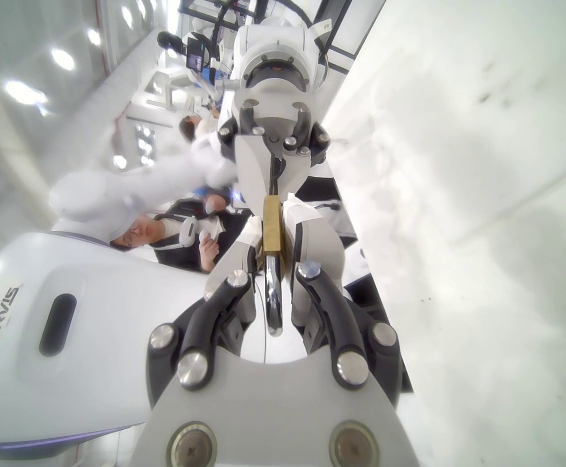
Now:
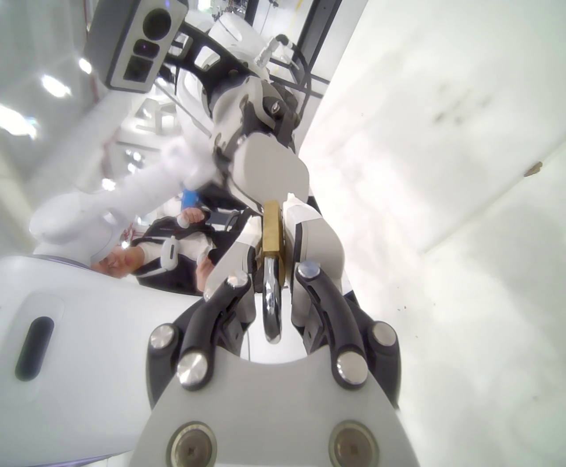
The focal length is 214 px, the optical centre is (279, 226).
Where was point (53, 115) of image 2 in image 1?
[64, 89]
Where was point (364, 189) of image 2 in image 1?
[391, 173]
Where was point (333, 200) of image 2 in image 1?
[355, 184]
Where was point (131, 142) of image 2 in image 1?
[141, 118]
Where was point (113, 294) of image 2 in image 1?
[133, 272]
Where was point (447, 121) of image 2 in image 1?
[493, 104]
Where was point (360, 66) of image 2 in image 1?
[393, 38]
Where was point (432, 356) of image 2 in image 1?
[455, 349]
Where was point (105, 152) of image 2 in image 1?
[116, 128]
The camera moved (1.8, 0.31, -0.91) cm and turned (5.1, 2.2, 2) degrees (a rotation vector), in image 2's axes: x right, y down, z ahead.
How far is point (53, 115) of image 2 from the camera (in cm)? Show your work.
In image 1: (64, 89)
Lens distortion: too large to triangulate
Estimated depth ≈ 328.7 cm
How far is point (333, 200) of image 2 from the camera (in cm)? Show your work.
In image 1: (355, 184)
Lens distortion: small
Without the rotation = (355, 184) rotated by (-5.1, -2.2, -2) degrees = (344, 201)
Disparity in x = 344 - 333 = 11 px
Pixels from centre = 344 - 279 = 65 px
Depth = (focal length * move right - pixels from centre * move ahead) / disparity = (214 * 1.8 - 65 * (-0.91)) / 11 = (385.2 - (-59.15)) / 11 = 444.35 / 11 = 40.4 cm
